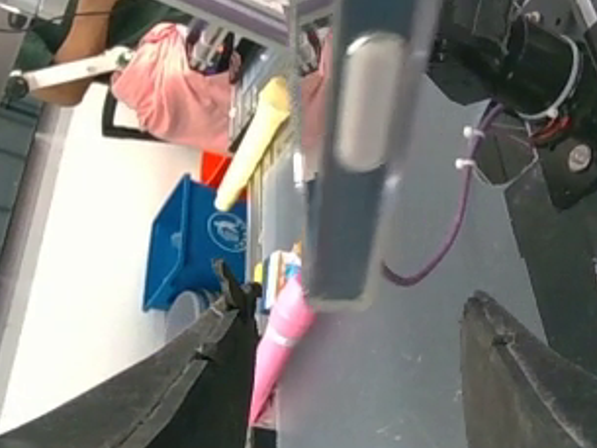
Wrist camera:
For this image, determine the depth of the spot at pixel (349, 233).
10.3 cm
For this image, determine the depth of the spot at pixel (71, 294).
250.8 cm
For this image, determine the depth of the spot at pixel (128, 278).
263.9 cm
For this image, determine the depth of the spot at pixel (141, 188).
286.3 cm
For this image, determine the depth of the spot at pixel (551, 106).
52.8 cm
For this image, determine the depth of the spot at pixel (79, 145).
282.7 cm
